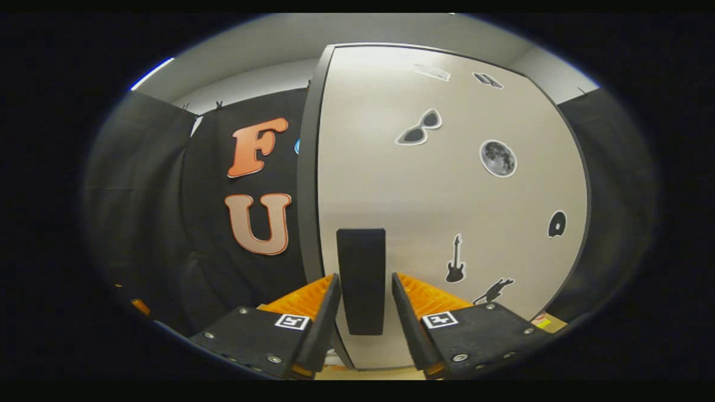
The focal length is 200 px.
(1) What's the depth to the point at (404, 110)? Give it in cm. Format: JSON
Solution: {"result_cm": 18.4}
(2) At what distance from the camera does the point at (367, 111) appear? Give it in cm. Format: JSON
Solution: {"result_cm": 18.8}
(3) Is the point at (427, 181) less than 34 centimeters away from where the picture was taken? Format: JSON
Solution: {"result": true}
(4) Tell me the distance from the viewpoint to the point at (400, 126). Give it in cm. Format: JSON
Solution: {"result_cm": 18.2}
